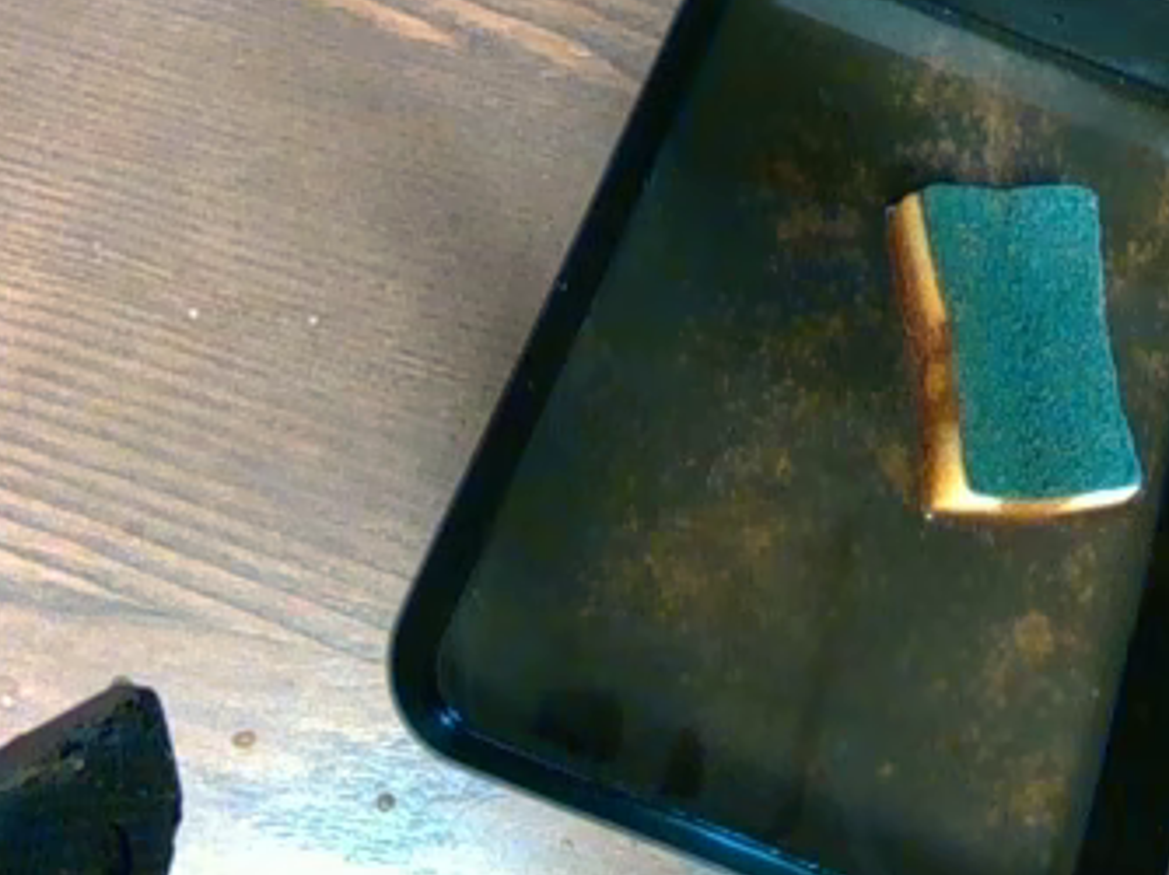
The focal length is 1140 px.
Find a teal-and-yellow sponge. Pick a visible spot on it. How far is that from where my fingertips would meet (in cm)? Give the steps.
Where the fingertips would meet: pixel (674, 754), depth ≈ 9.5 cm
Teal-and-yellow sponge: pixel (1020, 351), depth ≈ 30.3 cm
Forward = object depth - fingertip depth = 30.3 - 9.5 = 20.8 cm
Right of the fingertips ≈ 9.0 cm
Down from the fingertips ≈ -3.4 cm
Distance = sqrt(forward^2 + right^2 + down^2) = sqrt(20.8^2 + 9.0^2 + (-3.4)^2) = 22.9 cm
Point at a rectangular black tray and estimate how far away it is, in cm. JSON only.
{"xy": [607, 421], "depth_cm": 31.4}
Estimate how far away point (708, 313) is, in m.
0.327
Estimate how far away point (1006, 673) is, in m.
0.304
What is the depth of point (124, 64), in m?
0.334
